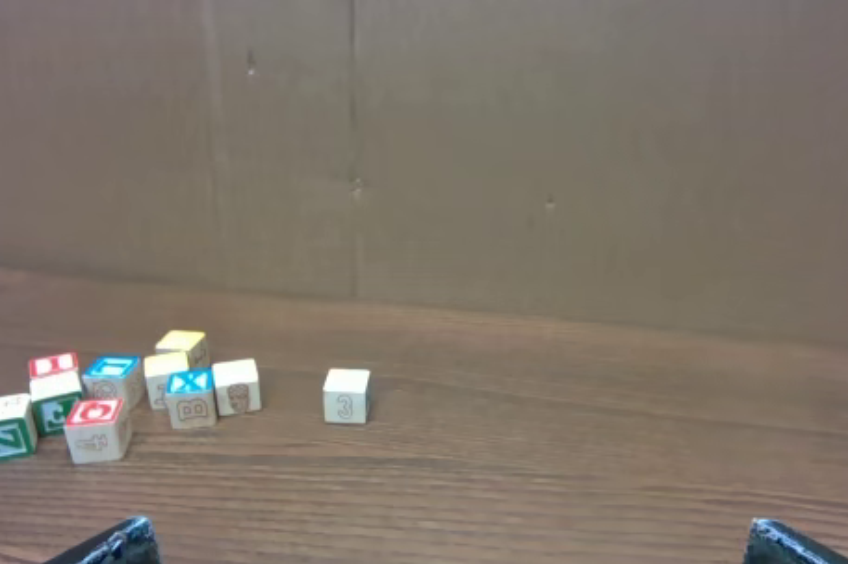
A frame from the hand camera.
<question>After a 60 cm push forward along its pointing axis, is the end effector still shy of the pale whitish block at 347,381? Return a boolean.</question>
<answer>False</answer>
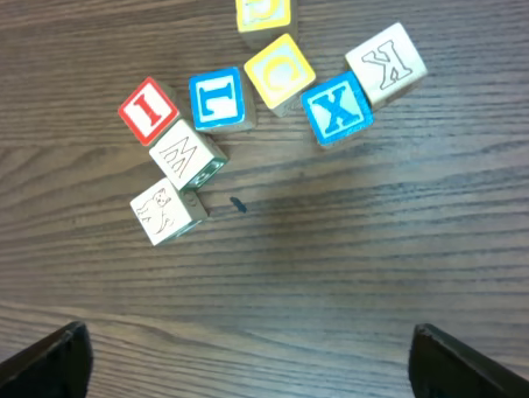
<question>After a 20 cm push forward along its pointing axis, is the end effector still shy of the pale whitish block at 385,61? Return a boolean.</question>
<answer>False</answer>
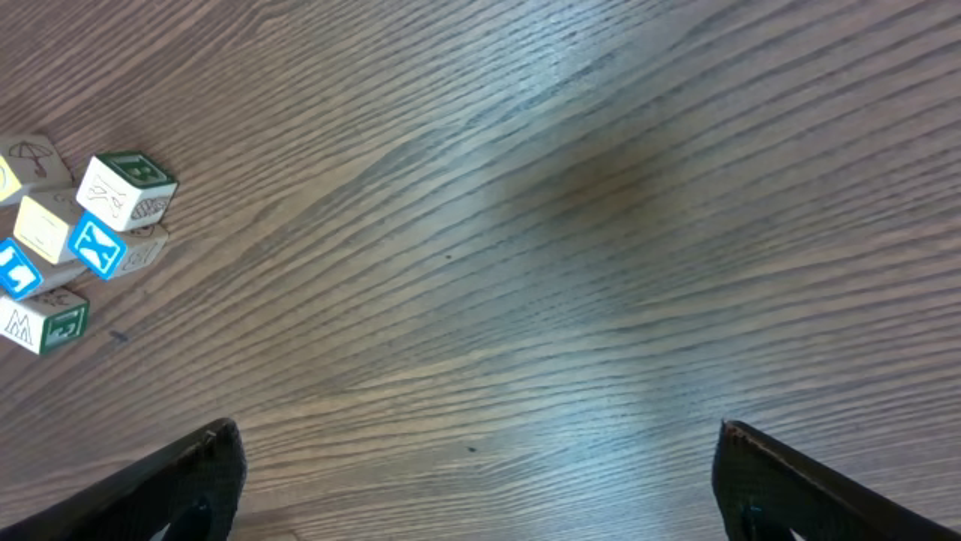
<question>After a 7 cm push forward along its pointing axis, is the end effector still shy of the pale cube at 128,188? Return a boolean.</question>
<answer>True</answer>
